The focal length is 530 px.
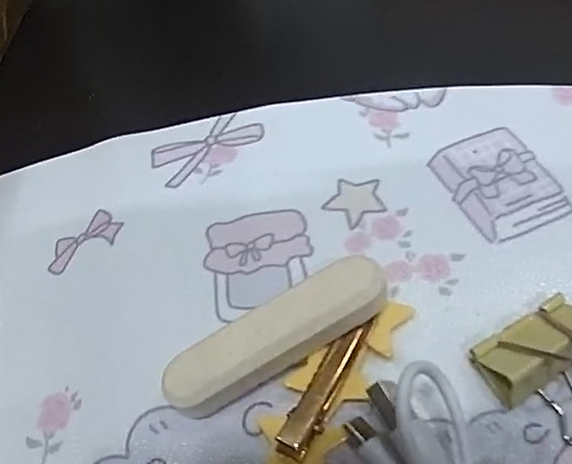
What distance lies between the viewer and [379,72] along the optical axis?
19.6 centimetres

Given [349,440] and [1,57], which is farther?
[1,57]

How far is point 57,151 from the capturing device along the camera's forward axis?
19.8 centimetres

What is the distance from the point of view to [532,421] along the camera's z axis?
0.378 feet

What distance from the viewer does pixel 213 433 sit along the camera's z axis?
0.126 metres

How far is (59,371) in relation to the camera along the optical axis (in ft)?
0.468

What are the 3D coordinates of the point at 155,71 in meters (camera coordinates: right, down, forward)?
(-0.057, -0.071, 0.217)

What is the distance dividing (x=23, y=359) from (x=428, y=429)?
0.399ft

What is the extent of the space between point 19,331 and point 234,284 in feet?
0.241

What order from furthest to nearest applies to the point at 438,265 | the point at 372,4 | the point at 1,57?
the point at 1,57
the point at 372,4
the point at 438,265

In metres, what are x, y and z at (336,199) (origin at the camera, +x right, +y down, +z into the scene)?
(0.015, -0.010, 0.162)

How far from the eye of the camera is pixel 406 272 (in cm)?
14.4

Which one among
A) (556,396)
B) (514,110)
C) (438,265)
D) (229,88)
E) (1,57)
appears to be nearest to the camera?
(556,396)

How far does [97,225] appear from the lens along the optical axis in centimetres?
17.1

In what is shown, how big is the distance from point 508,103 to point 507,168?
0.034 meters

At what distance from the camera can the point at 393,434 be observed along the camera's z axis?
4.64 inches

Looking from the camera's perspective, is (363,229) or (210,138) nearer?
(363,229)

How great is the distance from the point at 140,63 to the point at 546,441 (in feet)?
0.701

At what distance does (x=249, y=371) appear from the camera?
0.123 meters

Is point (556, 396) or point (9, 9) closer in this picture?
point (556, 396)

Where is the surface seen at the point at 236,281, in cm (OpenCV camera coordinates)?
(-1.4, 1.4, 15.0)

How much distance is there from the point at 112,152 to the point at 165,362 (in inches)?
3.52

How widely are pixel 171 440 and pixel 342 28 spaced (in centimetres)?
17.6
